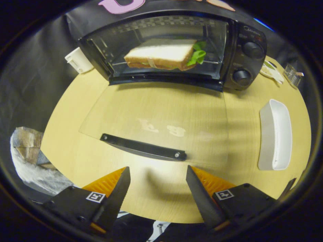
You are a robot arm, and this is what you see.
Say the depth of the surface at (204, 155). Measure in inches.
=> 6.4 inches
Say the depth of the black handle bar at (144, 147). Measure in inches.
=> 6.9 inches
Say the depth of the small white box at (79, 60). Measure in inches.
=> 12.3 inches
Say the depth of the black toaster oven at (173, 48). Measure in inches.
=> 5.3 inches
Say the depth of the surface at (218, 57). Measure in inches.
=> 6.1 inches
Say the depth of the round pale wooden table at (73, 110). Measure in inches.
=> 11.3 inches
